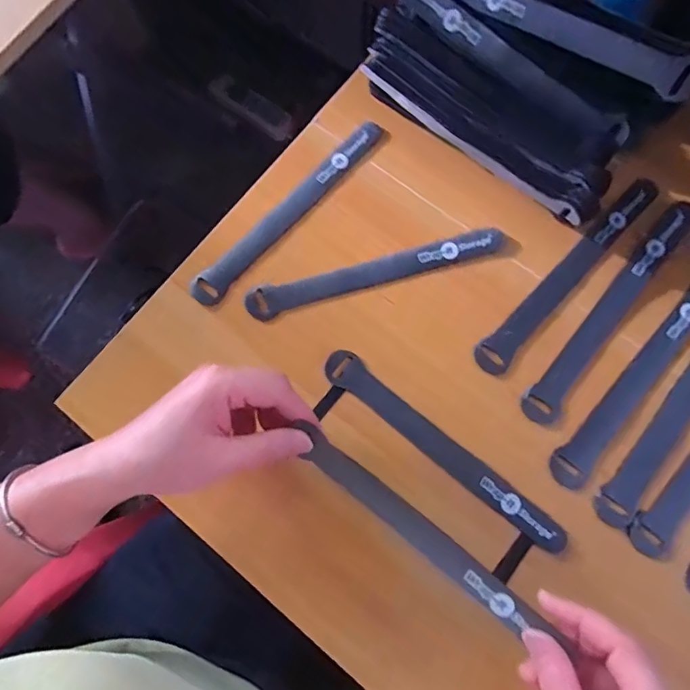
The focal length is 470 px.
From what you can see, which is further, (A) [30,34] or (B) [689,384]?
(A) [30,34]

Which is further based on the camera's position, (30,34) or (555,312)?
(30,34)

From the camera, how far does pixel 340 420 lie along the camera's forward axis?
1.118 feet

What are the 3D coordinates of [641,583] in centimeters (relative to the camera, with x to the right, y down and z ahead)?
(19.8, 15.9, 31.5)

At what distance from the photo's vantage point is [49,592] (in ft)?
1.16

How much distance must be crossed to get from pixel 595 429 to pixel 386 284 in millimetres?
181

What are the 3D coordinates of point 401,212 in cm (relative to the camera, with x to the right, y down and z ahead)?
(4.8, -11.2, 39.8)

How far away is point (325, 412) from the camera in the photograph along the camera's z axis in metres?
0.34

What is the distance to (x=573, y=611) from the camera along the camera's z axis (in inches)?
9.76

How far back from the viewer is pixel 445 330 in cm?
34.8

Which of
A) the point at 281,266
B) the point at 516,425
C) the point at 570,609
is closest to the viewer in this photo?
the point at 570,609

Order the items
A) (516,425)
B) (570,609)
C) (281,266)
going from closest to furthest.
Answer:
(570,609) < (516,425) < (281,266)

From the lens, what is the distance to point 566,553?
12.23 inches

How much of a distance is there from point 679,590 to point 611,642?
0.12 meters

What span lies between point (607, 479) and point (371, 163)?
297 mm

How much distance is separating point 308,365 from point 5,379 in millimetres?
876

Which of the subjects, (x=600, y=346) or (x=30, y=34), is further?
(x=30, y=34)

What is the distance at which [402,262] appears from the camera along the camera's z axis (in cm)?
36.3

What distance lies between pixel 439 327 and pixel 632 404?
14.7 cm

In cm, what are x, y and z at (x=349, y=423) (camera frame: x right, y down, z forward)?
(0.3, 5.7, 34.2)

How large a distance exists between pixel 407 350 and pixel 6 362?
0.93 meters

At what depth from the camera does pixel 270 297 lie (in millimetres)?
359

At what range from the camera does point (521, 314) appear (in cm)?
35.3
